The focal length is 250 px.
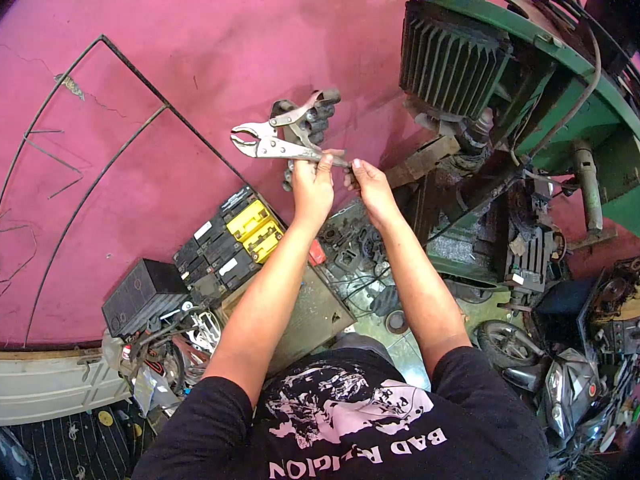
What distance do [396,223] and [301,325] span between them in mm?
457

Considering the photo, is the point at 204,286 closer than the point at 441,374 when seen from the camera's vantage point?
No

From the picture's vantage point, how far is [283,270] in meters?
0.370

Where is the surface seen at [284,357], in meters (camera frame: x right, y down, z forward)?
(-0.109, 0.371, 0.714)

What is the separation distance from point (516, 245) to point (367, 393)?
2.664ft

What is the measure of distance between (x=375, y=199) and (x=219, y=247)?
0.483 meters

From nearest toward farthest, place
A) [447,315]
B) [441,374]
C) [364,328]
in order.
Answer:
1. [441,374]
2. [447,315]
3. [364,328]

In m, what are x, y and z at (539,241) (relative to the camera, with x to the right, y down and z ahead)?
(0.891, 0.004, 0.698)

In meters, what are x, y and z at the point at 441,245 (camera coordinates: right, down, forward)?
(0.488, 0.023, 0.911)

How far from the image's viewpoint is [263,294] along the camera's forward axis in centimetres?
35.9

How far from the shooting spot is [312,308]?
2.357 ft

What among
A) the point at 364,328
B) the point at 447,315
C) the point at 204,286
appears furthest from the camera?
the point at 364,328

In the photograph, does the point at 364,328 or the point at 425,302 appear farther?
the point at 364,328

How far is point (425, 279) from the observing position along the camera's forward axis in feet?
1.257

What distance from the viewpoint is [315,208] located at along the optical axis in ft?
1.268

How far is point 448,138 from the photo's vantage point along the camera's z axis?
1.064 metres

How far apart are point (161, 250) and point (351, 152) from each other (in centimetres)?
80.7

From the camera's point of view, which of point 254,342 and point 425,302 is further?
point 425,302

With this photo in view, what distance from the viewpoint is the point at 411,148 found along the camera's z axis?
1.376m

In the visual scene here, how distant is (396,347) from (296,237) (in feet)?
4.052

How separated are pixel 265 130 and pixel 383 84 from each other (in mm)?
616

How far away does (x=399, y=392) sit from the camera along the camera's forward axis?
0.282 meters

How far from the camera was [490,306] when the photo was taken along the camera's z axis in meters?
1.308
